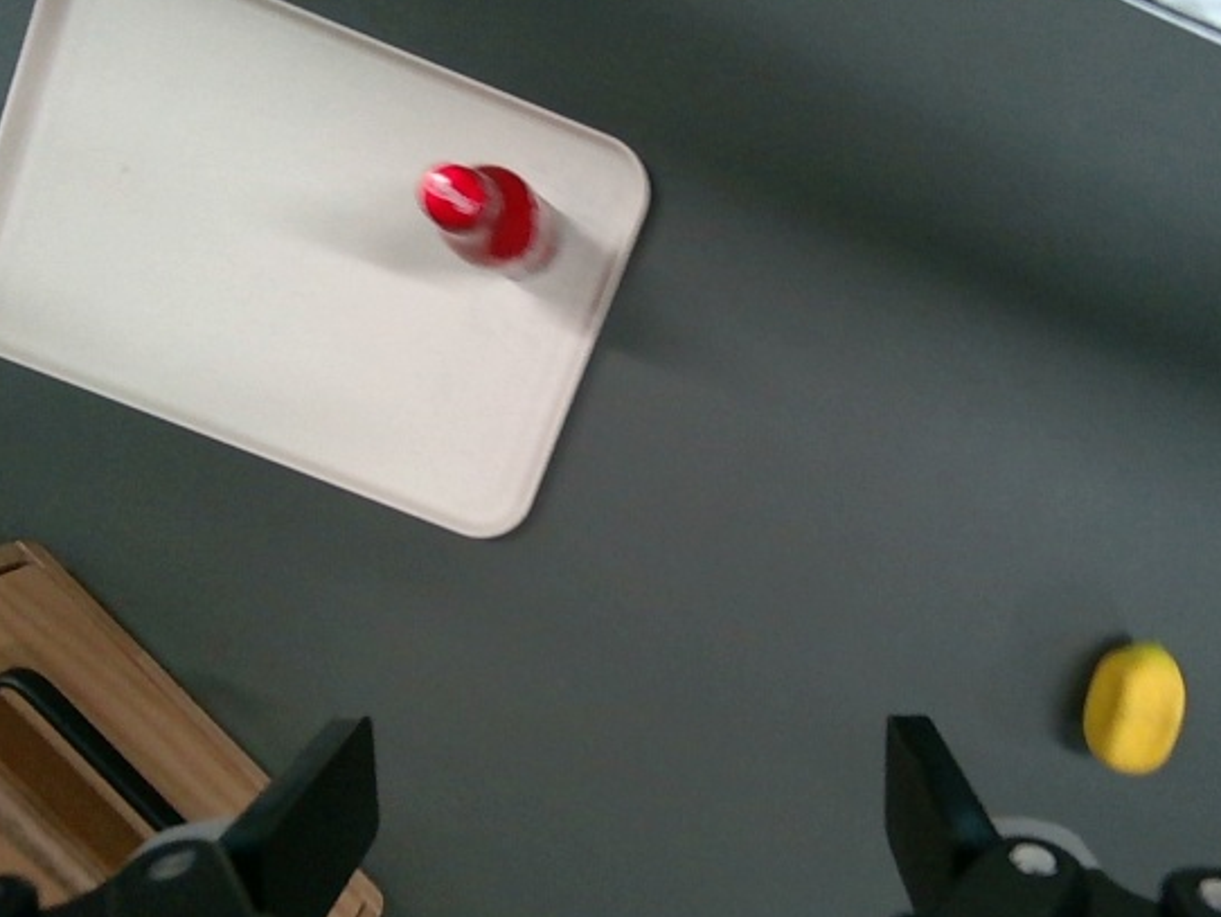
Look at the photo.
Input: If I push the tray at (192, 278) from its right side, will it move away from the centre or toward the centre of the photo?
Output: away from the centre
Input: Suppose a sheet of paper hides the photo's left half. Would most of the tray at (192, 278) be hidden?
Output: yes
